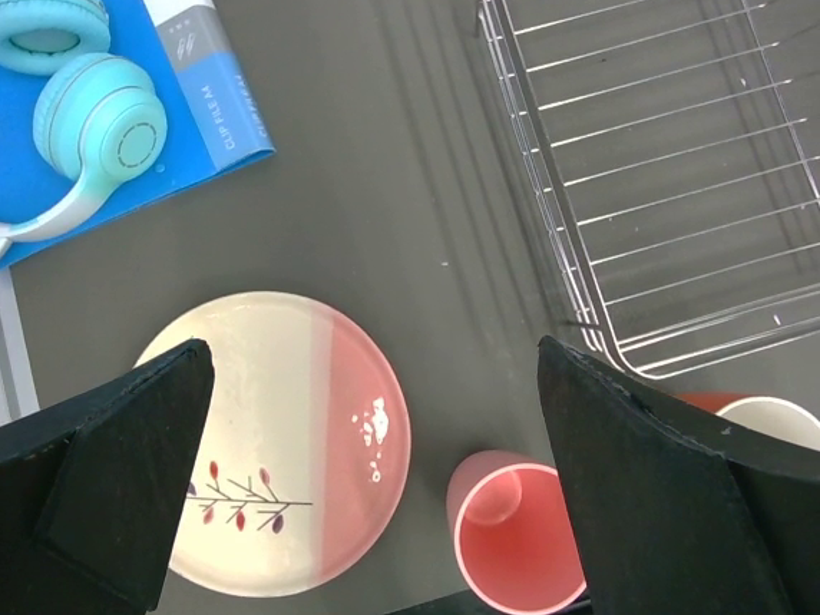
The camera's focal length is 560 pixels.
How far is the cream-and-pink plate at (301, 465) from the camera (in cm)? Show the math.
Physical size ≈ 20.8 cm
Edges: (259, 292), (304, 590)
Apparent size = √((304 - 259)² + (590 - 292)²) = 301 px
Distance = focal length × physical size / apparent size = 560 × 20.8 / 301 = 38.7 cm
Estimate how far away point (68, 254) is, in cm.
41.8
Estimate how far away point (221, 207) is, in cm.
42.1
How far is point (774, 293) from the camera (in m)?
0.413
